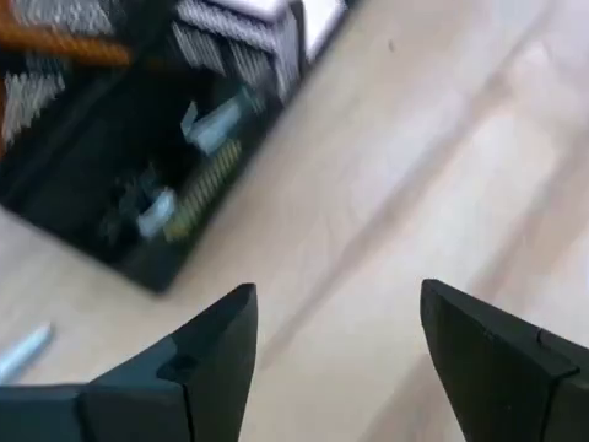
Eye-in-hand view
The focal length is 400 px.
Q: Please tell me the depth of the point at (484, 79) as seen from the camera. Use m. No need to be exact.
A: 0.19m
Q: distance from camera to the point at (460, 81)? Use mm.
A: 193mm
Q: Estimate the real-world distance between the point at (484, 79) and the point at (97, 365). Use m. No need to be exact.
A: 0.21m
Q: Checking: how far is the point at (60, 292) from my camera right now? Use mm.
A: 165mm
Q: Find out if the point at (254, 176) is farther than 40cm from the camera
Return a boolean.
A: false
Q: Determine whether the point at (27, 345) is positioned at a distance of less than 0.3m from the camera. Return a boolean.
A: true
